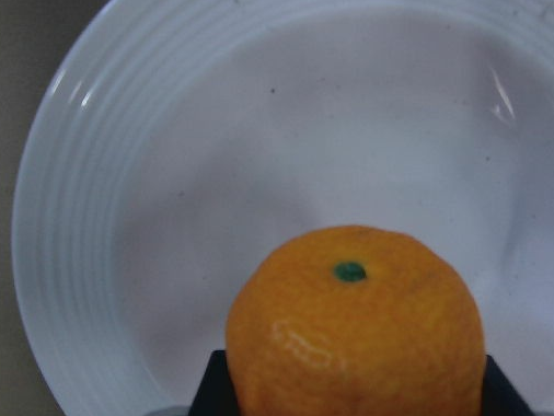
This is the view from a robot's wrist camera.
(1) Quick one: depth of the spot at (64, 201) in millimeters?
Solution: 160 millimeters
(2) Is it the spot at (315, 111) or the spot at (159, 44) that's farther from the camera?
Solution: The spot at (315, 111)
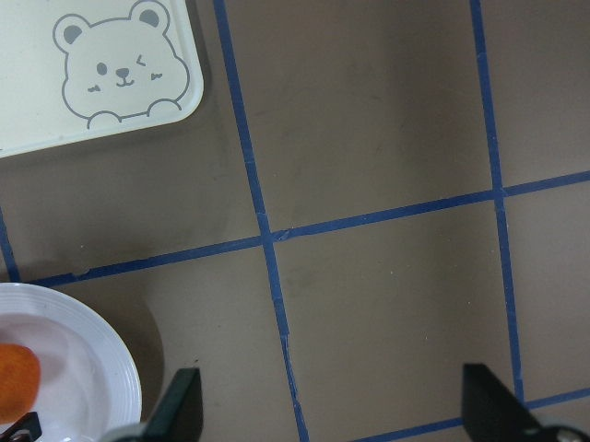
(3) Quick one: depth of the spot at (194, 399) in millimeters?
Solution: 139 millimeters
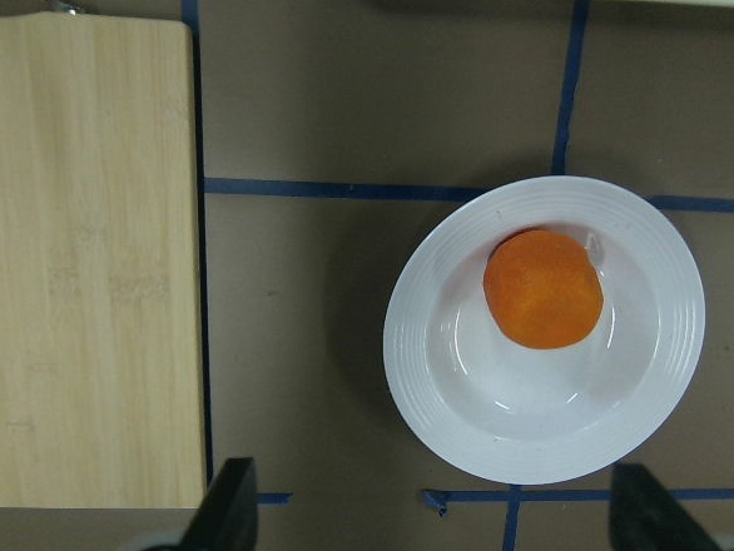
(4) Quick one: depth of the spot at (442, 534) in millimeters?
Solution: 462 millimeters
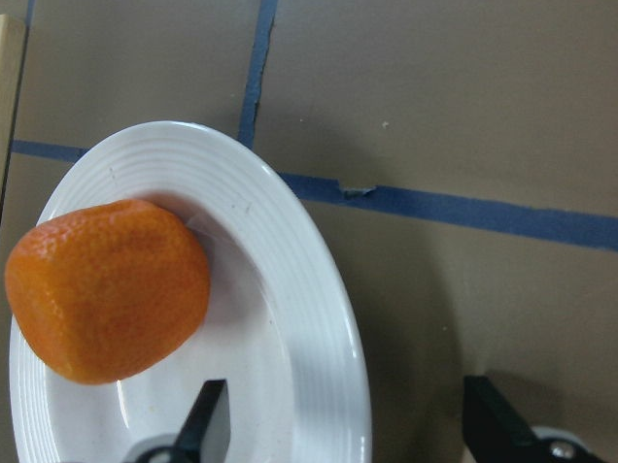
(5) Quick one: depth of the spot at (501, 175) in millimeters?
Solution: 149 millimeters
